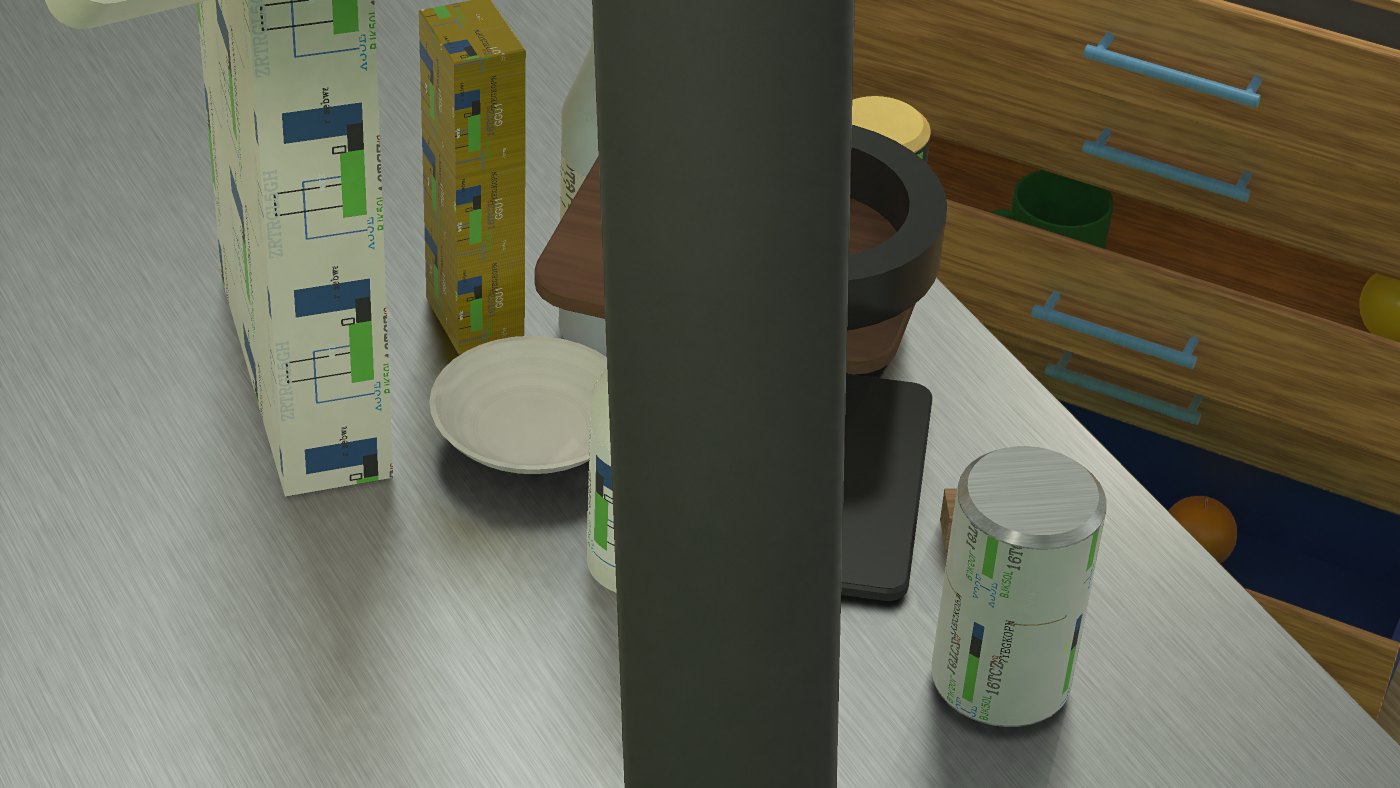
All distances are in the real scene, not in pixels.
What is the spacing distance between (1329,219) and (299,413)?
122.7 cm

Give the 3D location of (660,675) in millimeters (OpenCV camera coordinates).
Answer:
(-12, 83, 783)

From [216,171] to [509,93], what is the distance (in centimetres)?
17.3

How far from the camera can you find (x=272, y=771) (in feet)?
3.92

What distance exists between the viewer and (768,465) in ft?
2.40

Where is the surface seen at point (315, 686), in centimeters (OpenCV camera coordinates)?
(-17.8, 13.5, 123.4)

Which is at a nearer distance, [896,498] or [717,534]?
[717,534]

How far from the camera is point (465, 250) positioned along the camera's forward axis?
4.512ft

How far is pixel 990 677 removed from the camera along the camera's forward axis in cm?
121.0

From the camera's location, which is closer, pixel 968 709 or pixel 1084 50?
pixel 968 709

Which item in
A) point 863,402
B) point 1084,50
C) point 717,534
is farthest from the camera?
point 1084,50

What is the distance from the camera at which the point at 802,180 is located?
68.4 centimetres

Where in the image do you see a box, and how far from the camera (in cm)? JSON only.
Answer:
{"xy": [473, 171], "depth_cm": 134.5}

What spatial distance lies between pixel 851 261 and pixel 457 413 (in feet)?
1.40

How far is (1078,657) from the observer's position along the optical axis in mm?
1270

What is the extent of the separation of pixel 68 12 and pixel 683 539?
1.112ft

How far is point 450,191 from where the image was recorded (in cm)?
135.8

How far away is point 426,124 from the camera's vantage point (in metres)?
1.37
